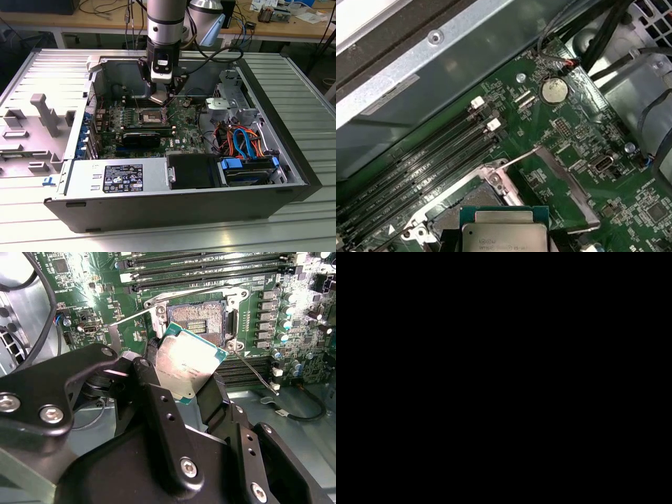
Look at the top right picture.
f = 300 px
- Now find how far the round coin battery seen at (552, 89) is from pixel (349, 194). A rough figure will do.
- Close to 7 in.
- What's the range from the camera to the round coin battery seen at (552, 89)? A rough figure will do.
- 9 in or so.
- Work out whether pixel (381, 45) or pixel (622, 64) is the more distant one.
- Pixel (622, 64) is more distant.
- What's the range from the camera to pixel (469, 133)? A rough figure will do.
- The depth is 9 in.
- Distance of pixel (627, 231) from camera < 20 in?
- yes
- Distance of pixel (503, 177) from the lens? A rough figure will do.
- About 9 in from the camera.
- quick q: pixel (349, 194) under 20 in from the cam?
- yes
